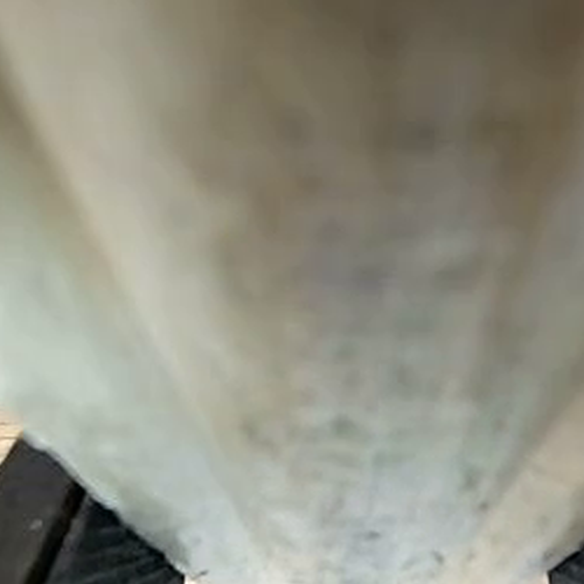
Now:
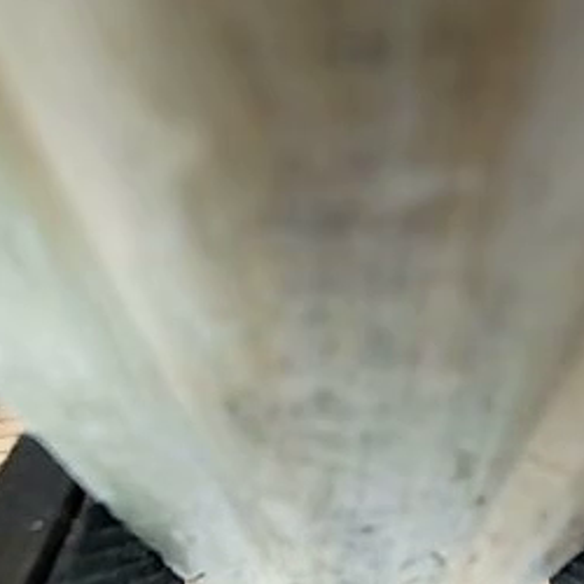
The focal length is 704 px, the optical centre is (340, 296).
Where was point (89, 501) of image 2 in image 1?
on the gripper
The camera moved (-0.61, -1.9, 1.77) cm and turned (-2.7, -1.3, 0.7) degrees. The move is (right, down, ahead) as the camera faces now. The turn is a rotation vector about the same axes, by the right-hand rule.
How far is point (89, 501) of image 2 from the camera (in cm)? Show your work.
Match in image 1: it moves with the camera, so can't triangulate
Depth by eye ≈ 6.5 cm
